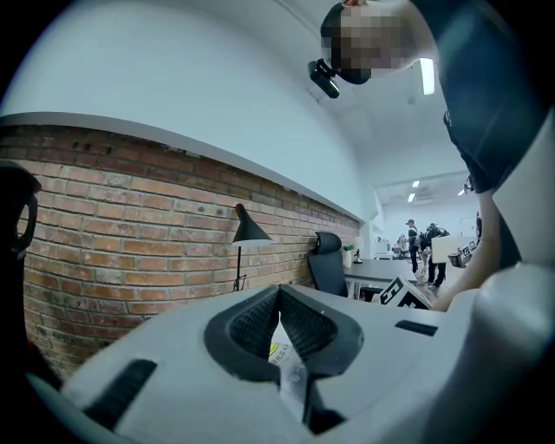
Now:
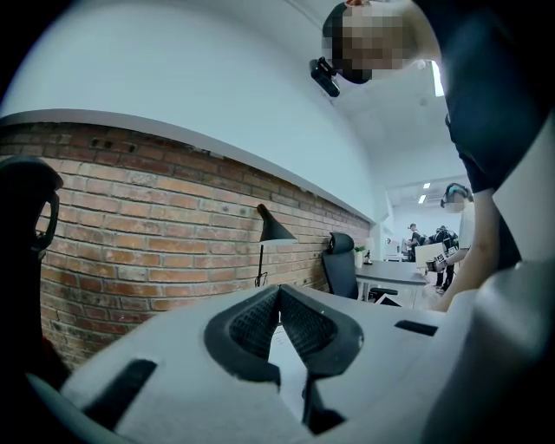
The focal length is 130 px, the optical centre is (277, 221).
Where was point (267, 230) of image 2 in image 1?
[242, 230]
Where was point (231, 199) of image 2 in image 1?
[207, 198]
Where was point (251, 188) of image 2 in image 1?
[229, 187]
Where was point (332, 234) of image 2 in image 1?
[318, 234]
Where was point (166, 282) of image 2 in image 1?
[141, 285]
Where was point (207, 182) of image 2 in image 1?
[182, 182]
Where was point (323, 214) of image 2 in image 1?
[309, 213]
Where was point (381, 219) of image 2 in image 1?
[370, 218]
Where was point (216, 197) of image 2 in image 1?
[191, 197]
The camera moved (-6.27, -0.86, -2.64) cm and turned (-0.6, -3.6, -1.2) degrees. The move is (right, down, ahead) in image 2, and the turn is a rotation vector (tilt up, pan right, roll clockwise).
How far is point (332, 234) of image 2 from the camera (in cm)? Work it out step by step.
In image 1: (318, 234)
Lens distortion: small
With the camera's turn undone = (318, 234) rotated by (0.6, 3.6, 1.2) degrees = (327, 234)
Parallax in x = 327 - 332 = -5 px, too small to triangulate
Depth ≈ 99.4 cm
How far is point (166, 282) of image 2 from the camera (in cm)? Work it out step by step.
In image 1: (141, 285)
Lens distortion: too large to triangulate
Depth ≈ 38.7 cm
